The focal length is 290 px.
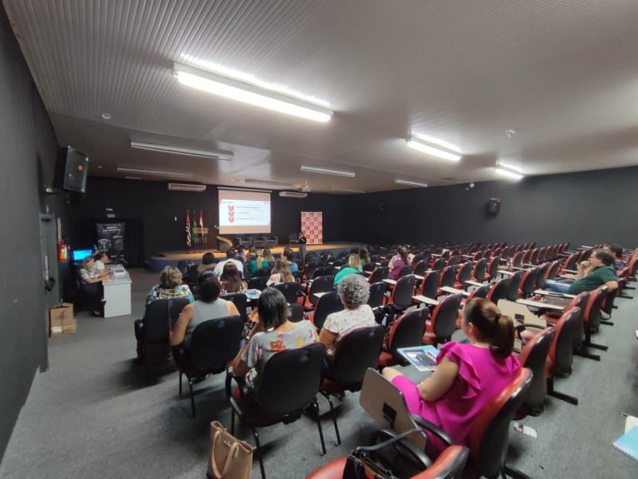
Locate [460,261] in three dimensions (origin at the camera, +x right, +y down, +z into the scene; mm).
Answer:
(4009, 632, 8164)

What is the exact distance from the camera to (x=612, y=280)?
359 cm

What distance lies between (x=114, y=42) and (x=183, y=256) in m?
9.71

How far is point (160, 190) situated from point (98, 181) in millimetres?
2124

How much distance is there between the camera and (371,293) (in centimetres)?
386

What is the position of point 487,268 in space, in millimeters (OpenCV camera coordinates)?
(3922, 686, 6703)

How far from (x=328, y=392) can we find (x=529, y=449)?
4.72 feet

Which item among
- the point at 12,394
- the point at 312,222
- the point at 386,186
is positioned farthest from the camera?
the point at 312,222

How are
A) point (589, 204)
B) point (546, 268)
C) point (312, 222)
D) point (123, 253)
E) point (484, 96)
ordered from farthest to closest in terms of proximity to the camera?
point (312, 222) > point (123, 253) > point (589, 204) > point (546, 268) > point (484, 96)

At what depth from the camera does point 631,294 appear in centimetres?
620

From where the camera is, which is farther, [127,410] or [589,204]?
[589,204]

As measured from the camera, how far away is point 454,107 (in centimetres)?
414

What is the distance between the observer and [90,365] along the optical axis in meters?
3.36

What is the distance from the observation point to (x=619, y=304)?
17.8 ft

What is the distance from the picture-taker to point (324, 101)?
3.95 metres

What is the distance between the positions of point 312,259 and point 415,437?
21.2 ft

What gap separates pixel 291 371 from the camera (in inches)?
67.9

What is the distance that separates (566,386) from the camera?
2801 millimetres

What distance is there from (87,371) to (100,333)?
4.54ft

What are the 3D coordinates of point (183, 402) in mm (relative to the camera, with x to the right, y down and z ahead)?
(-1244, 1488, 2637)

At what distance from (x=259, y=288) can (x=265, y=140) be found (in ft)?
9.92

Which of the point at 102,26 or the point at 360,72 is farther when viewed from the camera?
the point at 360,72

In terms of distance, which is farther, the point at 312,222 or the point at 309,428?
the point at 312,222
